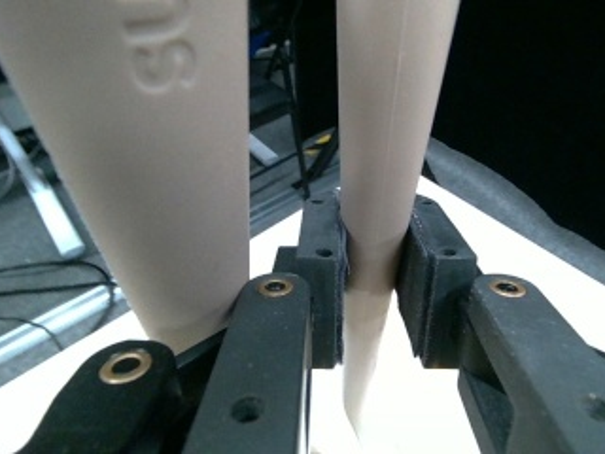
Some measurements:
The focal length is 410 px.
What's the front-to-back distance from the spot at (x=401, y=419) to the spot at (x=484, y=63), relative to the camera? I need it in inches.

32.8 inches

What's the front-to-back distance from the spot at (x=89, y=383) to the spot at (x=535, y=235), relative to the camera? I need it in inches.

49.0 inches

What's the front-to-back distance from the spot at (x=598, y=27) to the spot at (x=551, y=76), relative to the camera? I need it in inches.

5.6 inches

Tell me if the spot at (x=97, y=373) is beyond 1 inch from the camera. (Y/N)

Y

Length of the straight line joining the spot at (x=89, y=383) and the spot at (x=598, y=27)? I need it in inches.

49.0 inches

